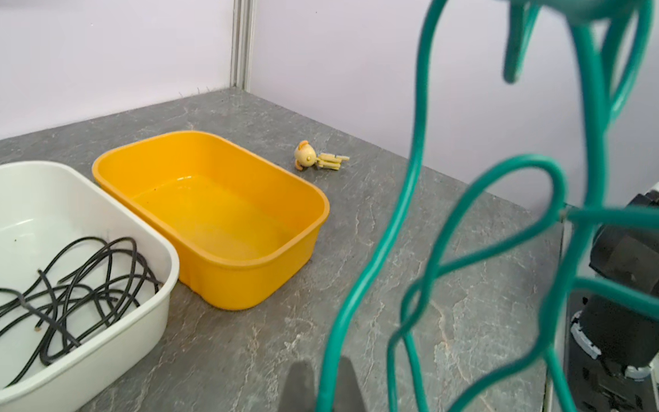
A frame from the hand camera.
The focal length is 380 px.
1. What's the distance from my viewpoint to the surface at [649, 380]? A rough figure will do.
39 centimeters
2. Depth estimate for the surface at [122, 3], please. A rough figure will do.
63 centimeters
3. Which is closer: the surface at [345, 402], the surface at [651, 383]?
the surface at [345, 402]
4. Distance between the surface at [651, 383] and the surface at [431, 172] please
A rough figure will do.
38 centimeters
5. Where along the depth axis is the surface at [431, 172], counting from the camera? A rough figure will do.
68 centimeters
